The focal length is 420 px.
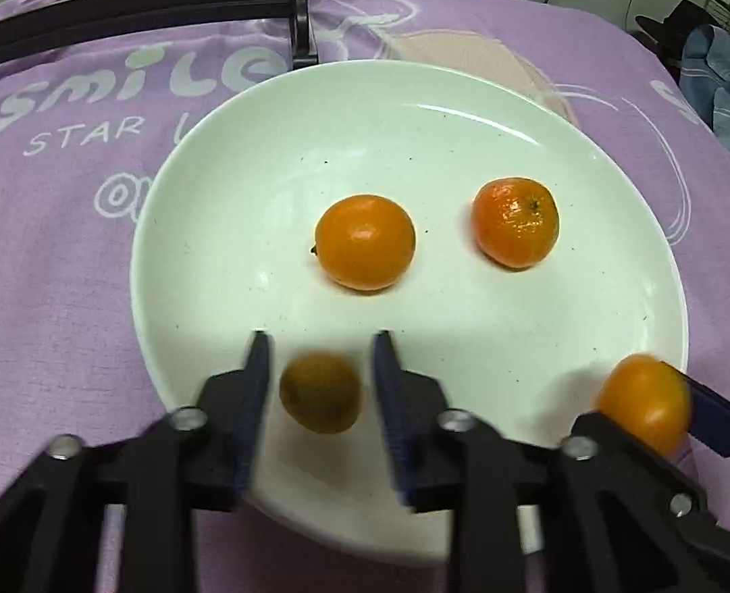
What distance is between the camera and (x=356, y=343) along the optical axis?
0.164 meters

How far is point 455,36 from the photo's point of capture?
281 mm

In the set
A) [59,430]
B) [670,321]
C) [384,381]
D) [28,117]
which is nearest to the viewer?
[384,381]

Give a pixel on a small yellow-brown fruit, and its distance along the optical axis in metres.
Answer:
(320, 392), 0.113 metres

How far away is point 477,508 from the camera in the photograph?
63 mm

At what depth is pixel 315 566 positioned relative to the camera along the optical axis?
0.124m

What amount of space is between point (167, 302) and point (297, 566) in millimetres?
107

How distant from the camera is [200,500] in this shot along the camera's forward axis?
70mm

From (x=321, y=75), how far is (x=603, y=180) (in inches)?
6.87

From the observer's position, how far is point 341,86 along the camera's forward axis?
213 millimetres

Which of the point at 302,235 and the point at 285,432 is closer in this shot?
the point at 285,432

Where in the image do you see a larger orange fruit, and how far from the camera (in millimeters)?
(641,406), 104 millimeters

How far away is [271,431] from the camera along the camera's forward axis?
0.135m

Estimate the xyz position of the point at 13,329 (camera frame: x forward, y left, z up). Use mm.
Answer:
(138, 156, -22)

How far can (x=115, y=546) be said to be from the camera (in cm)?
11.0

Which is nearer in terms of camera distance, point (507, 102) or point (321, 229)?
point (321, 229)

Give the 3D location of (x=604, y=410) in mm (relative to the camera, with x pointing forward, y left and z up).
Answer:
(111, -75, -38)

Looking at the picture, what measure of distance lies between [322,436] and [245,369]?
4.9cm

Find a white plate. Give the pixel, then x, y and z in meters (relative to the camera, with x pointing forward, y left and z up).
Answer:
(455, 132), at (0.225, -0.055, 0.094)

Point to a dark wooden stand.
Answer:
[104,4]

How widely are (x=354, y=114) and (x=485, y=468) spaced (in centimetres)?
19.9
